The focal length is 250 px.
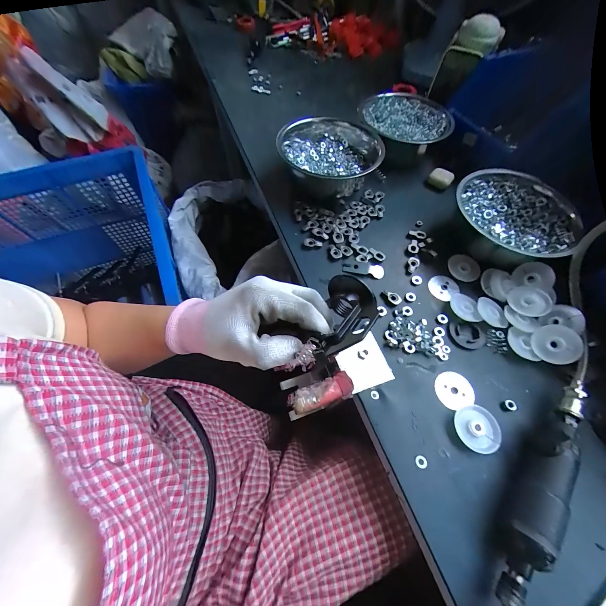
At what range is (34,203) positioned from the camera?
3.351 feet

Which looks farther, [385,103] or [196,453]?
[385,103]

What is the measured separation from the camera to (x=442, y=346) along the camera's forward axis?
34.4 cm

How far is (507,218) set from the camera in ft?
1.360

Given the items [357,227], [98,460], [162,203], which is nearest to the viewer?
[98,460]

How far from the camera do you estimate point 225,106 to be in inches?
34.41

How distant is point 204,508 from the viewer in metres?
0.280

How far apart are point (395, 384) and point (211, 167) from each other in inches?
53.90

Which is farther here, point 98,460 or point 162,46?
point 162,46

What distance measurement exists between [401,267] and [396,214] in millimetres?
114

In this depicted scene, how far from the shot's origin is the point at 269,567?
0.894ft

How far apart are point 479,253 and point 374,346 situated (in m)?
0.231

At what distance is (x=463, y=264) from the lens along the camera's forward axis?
1.307 ft

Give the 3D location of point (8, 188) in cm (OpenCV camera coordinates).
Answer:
(-72.1, -27.9, 62.5)

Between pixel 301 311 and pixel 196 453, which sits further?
pixel 196 453

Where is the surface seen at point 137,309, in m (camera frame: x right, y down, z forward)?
(-0.194, 0.008, 0.298)

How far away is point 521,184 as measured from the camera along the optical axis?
409mm

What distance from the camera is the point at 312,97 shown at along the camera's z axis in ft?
2.073

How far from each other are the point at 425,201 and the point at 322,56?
18.88 inches

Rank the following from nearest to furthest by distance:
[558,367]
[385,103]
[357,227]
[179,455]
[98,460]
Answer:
[98,460]
[179,455]
[558,367]
[357,227]
[385,103]

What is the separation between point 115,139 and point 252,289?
137.3 centimetres

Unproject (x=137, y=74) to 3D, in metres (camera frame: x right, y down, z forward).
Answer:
(-0.745, -1.027, 1.145)

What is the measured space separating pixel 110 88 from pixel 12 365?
179.9cm
